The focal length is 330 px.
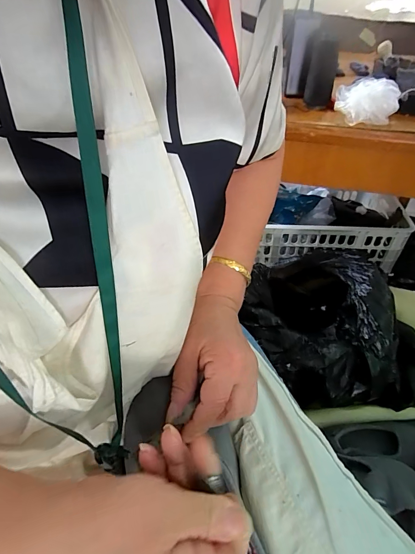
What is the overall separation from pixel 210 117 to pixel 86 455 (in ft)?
1.006

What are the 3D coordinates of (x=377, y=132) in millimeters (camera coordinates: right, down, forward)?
(286, -242, 543)

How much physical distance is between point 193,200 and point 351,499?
0.953ft

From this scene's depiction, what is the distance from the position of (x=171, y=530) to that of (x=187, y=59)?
0.253m

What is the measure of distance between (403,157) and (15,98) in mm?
581

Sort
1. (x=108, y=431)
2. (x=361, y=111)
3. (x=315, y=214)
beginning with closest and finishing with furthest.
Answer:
(x=108, y=431) < (x=361, y=111) < (x=315, y=214)

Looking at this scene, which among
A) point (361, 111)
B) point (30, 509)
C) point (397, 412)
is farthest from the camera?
point (397, 412)

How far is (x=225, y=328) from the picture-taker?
0.986 ft

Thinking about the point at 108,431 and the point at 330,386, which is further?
the point at 330,386

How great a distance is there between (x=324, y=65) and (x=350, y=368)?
0.548 metres

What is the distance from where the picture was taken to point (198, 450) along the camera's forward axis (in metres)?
0.234

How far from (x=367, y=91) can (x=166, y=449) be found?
0.594 meters

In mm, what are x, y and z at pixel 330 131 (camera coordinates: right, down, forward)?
(209, -247, 551)

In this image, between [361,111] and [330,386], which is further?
[330,386]

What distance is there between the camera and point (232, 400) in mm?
281

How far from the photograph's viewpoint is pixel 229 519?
204 mm

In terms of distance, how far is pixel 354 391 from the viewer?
0.601 metres

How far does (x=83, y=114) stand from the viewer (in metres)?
0.152

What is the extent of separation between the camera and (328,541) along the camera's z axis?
25.8cm

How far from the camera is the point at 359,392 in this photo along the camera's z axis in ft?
1.968

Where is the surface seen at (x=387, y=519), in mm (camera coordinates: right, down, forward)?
(159, 214, 288)

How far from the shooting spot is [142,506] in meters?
0.190

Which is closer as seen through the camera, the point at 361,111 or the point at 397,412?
the point at 361,111
